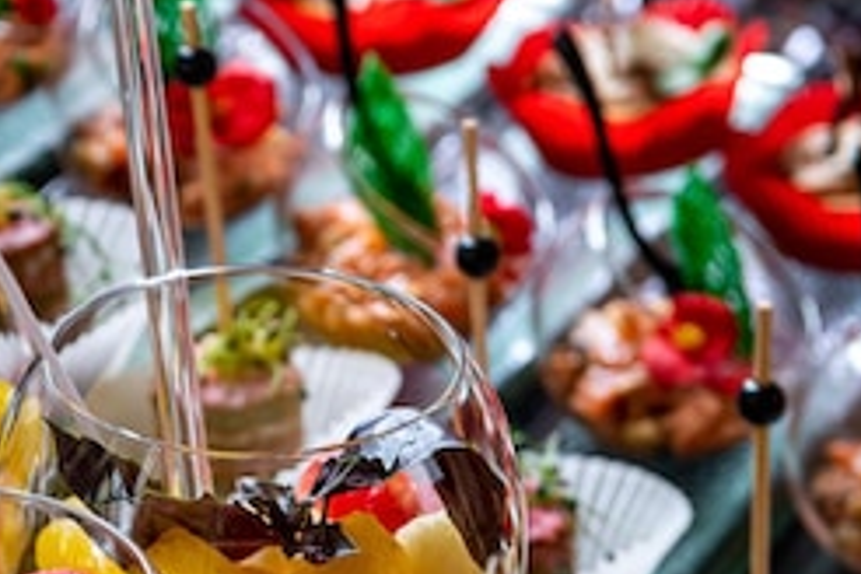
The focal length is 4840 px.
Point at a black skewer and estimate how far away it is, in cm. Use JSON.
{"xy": [610, 159], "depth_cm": 107.4}
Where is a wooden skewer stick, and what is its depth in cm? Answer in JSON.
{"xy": [761, 460], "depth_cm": 94.9}
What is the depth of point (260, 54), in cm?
119.9
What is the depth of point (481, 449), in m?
0.83
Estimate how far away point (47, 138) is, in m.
1.22
